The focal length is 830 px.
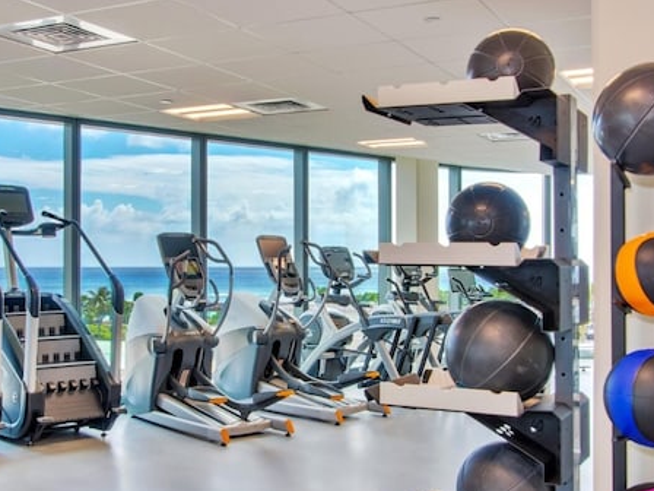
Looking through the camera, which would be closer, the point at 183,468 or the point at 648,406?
the point at 648,406

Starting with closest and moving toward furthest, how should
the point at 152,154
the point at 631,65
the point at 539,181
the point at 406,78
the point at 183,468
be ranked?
the point at 631,65 → the point at 183,468 → the point at 406,78 → the point at 152,154 → the point at 539,181

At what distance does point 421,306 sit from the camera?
36.0 ft

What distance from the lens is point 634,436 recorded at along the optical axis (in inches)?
110

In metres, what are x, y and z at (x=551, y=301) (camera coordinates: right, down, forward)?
(0.76, 0.19, 2.84)

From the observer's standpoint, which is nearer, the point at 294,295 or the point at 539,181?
the point at 294,295

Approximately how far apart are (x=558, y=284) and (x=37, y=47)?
4279 millimetres

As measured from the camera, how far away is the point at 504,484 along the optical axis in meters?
2.85

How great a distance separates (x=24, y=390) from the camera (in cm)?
622

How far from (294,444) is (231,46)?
3066mm

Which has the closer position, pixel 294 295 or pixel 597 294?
pixel 597 294

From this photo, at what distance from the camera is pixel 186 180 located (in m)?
9.81

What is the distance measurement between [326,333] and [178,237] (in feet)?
8.10

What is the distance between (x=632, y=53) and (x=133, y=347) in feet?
17.4

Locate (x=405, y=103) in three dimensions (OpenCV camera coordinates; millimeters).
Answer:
(268, -491, 2888)

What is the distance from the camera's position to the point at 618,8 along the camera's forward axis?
3256 millimetres

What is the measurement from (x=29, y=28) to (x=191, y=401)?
3.35 metres

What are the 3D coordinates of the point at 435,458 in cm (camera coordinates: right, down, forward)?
(80, 157, 614)

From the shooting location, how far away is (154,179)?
10.2 meters

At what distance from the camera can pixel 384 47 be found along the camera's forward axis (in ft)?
19.5

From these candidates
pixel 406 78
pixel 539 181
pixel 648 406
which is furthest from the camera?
pixel 539 181

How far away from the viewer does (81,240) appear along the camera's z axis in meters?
8.52

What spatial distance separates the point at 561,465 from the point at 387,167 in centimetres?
983
